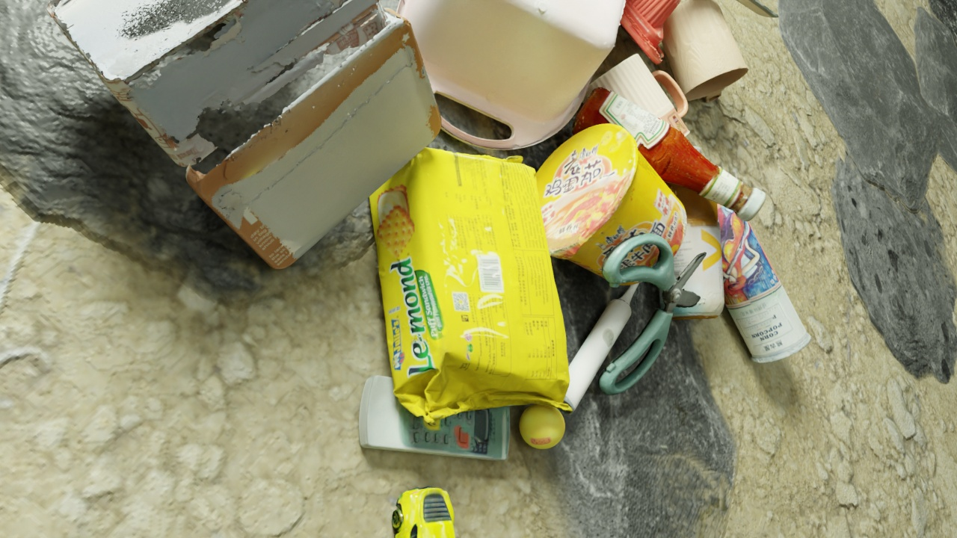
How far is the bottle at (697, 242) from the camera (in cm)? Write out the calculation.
Opposite edges: (693, 191), (697, 318)
Physical size ≈ 14.0 cm
Size in pixels = √((697 - 693)² + (318 - 191)²) = 127 px
Focal length ≈ 690 px
Distance from the camera = focal length × physical size / size in pixels = 690 × 14.0 / 127 = 76.1 cm
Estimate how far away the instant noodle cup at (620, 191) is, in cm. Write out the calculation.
Opposite edges: (562, 145), (601, 275)
Physical size ≈ 13.3 cm
Size in pixels = √((601 - 562)² + (275 - 145)²) = 136 px
Distance from the camera = focal length × physical size / size in pixels = 690 × 13.3 / 136 = 67.5 cm
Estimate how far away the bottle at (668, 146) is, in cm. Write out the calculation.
Opposite edges: (581, 104), (762, 202)
Physical size ≈ 21.1 cm
Size in pixels = √((762 - 581)² + (202 - 104)²) = 206 px
Distance from the camera = focal length × physical size / size in pixels = 690 × 21.1 / 206 = 70.7 cm
